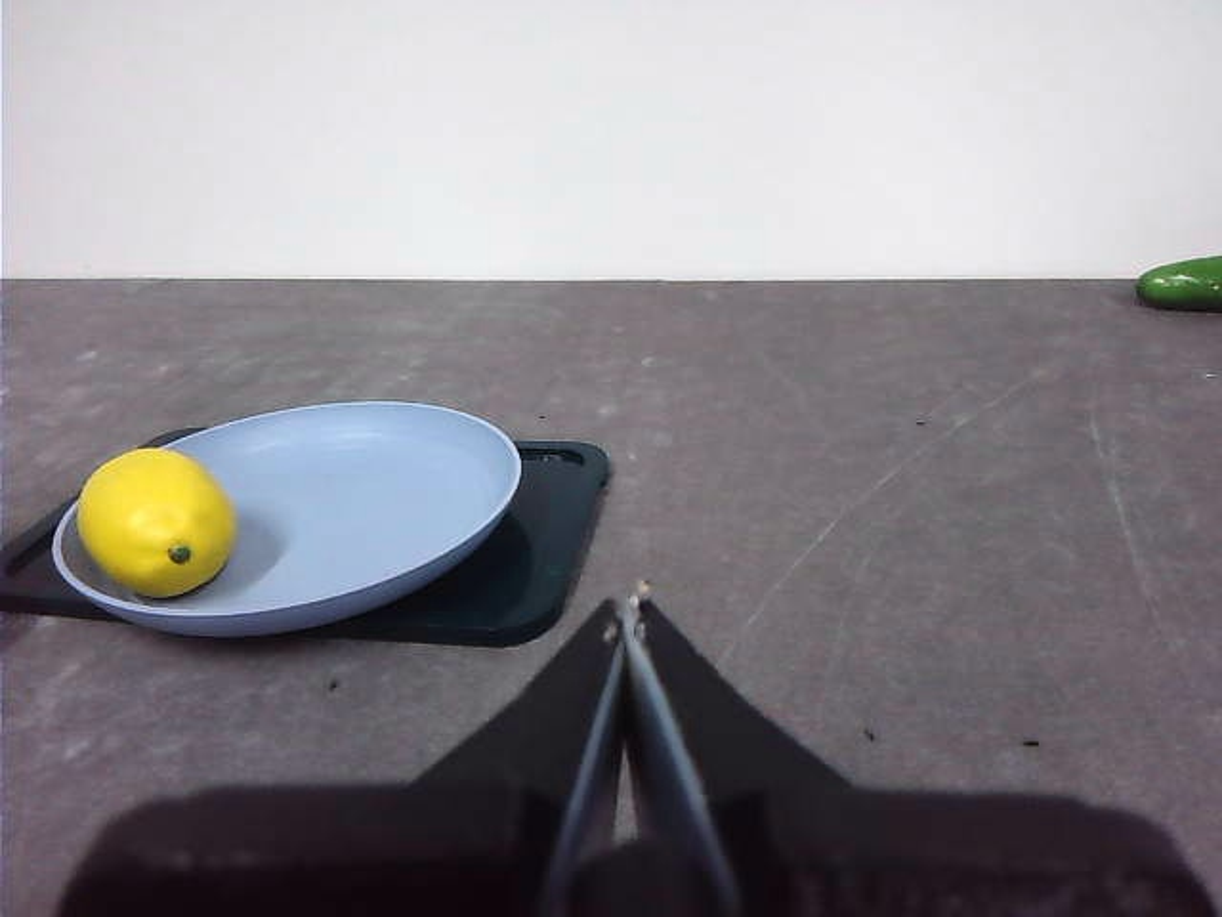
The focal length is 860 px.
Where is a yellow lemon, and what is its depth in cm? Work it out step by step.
Location: (155, 516)
Endpoints: (107, 463), (206, 581)
Size in the image = √((206 - 107)² + (581 - 463)²) = 154 px
Real size ≈ 6.5 cm
Depth = focal length · real size / size in the image = 860 · 6.5 / 154 = 36.3 cm
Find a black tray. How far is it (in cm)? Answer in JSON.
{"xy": [503, 597], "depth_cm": 36.3}
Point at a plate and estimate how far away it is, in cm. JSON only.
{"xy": [363, 497], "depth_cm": 43.1}
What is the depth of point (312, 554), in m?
0.387
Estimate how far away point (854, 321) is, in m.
0.670
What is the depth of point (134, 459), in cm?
35.9
